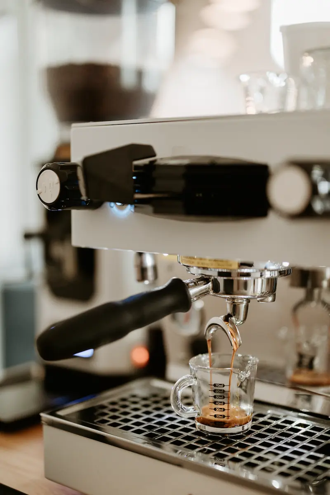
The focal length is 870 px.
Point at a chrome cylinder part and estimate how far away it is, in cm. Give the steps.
Position in the image: (145, 267)
Endpoints: (142, 252), (149, 283)
Apparent size = √((149 - 142)² + (283 - 252)²) = 32 px
Real size ≈ 3.0 cm
Depth = focal length · real size / apparent size = 870 · 3.0 / 32 = 81.6 cm
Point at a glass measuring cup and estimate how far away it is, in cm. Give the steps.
Position in the image: (218, 393)
Endpoints: (195, 424), (252, 357)
Apparent size = √((252 - 195)² + (424 - 357)²) = 88 px
Real size ≈ 7.7 cm
Depth = focal length · real size / apparent size = 870 · 7.7 / 88 = 76.1 cm
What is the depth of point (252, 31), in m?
0.950
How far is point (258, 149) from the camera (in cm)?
63.9
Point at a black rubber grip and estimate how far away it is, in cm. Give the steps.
Position in the image: (112, 321)
Endpoints: (38, 349), (188, 291)
Apparent size = √((188 - 38)² + (349 - 291)²) = 161 px
Real size ≈ 12.5 cm
Depth = focal length · real size / apparent size = 870 · 12.5 / 161 = 67.5 cm
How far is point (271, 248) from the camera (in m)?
0.641
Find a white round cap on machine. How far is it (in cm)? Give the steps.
Position in the image: (290, 190)
Endpoints: (288, 215), (291, 165)
Apparent size = √((291 - 288)² + (215 - 165)²) = 50 px
Real size ≈ 3.5 cm
Depth = focal length · real size / apparent size = 870 · 3.5 / 50 = 60.9 cm
